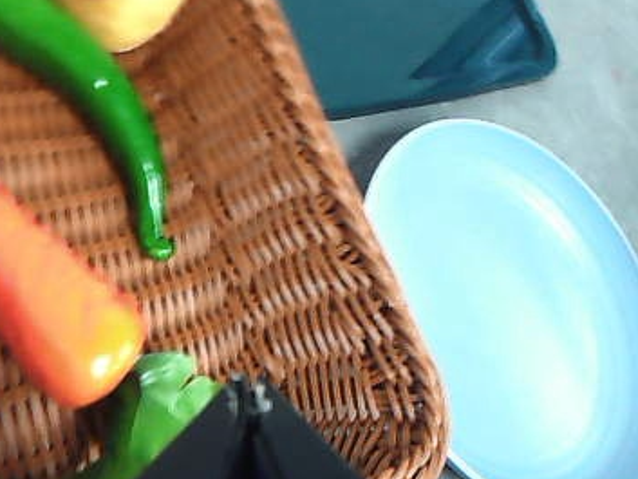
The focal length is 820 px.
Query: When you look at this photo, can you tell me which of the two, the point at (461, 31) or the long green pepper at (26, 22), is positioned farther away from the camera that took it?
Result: The point at (461, 31) is farther.
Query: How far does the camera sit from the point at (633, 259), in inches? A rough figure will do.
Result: Depth: 18 in.
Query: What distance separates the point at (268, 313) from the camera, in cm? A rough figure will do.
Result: The point at (268, 313) sits about 32 cm away.
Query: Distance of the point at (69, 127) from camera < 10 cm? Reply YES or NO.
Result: NO
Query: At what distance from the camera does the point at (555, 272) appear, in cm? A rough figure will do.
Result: Estimated at 45 cm.
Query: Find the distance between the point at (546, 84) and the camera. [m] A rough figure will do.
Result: Maybe 0.52 m.
